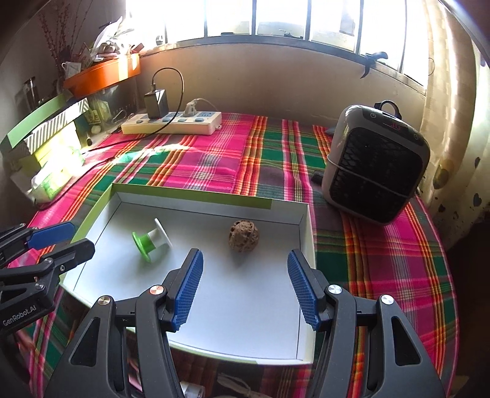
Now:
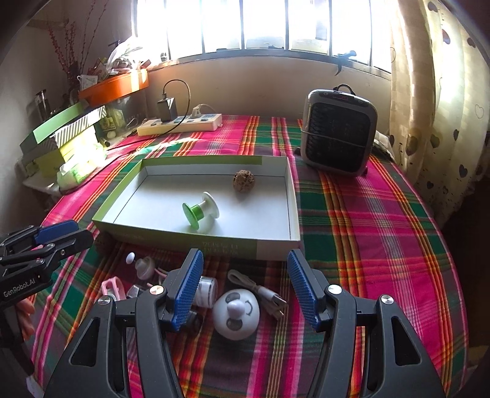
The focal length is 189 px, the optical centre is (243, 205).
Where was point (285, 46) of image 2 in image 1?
[305, 37]
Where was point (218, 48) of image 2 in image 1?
[223, 32]
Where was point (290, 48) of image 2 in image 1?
[310, 39]
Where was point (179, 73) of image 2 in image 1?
[175, 60]
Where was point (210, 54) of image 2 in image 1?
[214, 38]
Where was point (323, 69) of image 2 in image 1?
[347, 67]
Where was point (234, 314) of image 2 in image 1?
out of view
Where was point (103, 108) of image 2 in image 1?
[84, 101]
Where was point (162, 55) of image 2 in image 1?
[158, 38]
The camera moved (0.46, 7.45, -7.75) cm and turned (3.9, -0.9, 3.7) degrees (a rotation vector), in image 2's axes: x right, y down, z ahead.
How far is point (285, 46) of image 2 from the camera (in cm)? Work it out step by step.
In image 1: (305, 37)
Lens distortion: too large to triangulate
Estimated depth: about 41.7 cm
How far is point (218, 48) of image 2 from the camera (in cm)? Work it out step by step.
In image 1: (223, 32)
Lens distortion: too large to triangulate
Estimated depth: about 46.0 cm
